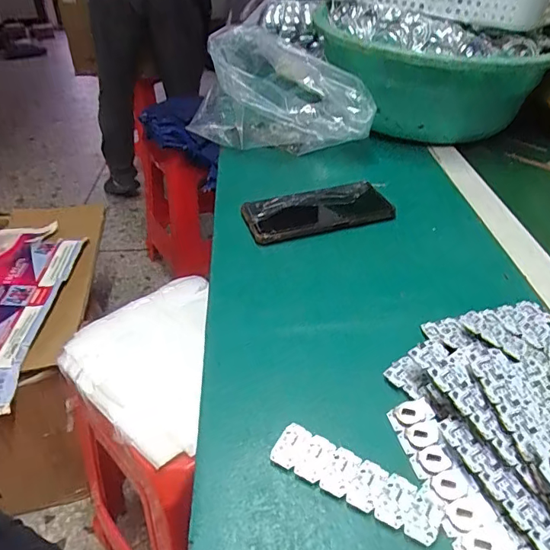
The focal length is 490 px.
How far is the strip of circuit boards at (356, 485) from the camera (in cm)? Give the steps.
Edges: (278, 438), (440, 526)
True size: about 11.4 cm
Size in pixels = sqrt((440 - 278)^2 + (526 - 438)^2) = 184 px
Depth = focal length * true size / size in pixels = 490 * 11.4 / 184 = 30.4 cm
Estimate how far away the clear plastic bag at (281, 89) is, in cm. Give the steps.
Edges: (188, 126), (372, 125)
True size: about 25.2 cm
Size in pixels = sqrt((372 - 188)^2 + (126 - 125)^2) = 184 px
Depth = focal length * true size / size in pixels = 490 * 25.2 / 184 = 67.1 cm
